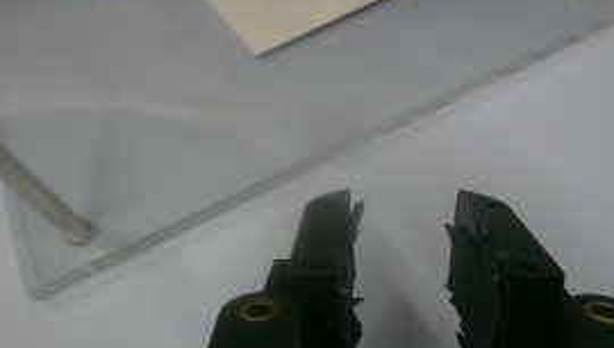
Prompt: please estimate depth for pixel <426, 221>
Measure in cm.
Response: Looks like 13.8 cm.

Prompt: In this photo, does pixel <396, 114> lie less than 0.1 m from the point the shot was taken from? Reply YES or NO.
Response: NO

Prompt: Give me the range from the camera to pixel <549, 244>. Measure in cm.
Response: Around 12.9 cm.

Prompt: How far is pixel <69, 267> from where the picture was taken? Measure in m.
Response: Approximately 0.144 m.

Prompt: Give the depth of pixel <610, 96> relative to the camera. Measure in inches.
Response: It's 6.2 in away.

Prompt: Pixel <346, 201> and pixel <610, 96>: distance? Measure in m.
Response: Straight line: 0.115 m.

